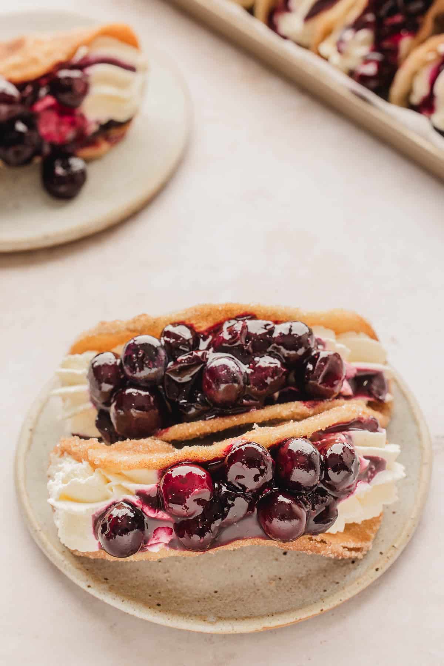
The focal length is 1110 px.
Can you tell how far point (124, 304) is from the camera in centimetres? 57.3 cm.
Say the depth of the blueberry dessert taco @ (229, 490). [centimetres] It's roughly 40.6 cm from the lens.
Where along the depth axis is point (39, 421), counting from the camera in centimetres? Somewhere near 48.0 cm.
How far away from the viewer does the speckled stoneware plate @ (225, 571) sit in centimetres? It's about 43.6 cm away.
